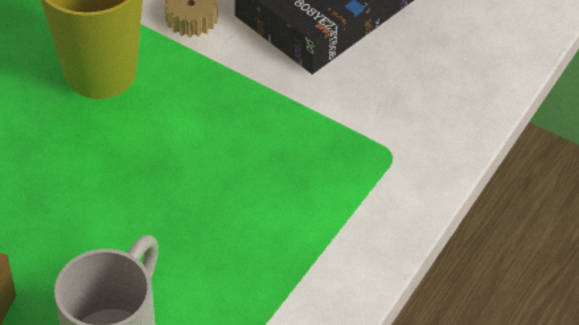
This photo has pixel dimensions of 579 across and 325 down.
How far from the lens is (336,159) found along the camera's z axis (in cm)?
123.7

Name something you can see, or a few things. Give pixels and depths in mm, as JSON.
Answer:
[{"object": "gear", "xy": [191, 11], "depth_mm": 1311}]

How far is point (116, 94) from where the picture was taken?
1.273m

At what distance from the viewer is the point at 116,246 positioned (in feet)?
3.866

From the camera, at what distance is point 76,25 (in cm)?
118.9

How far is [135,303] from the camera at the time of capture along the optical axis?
112.2cm

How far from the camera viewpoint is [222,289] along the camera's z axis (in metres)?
1.156

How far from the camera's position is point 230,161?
123.3cm

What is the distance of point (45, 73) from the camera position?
1287mm
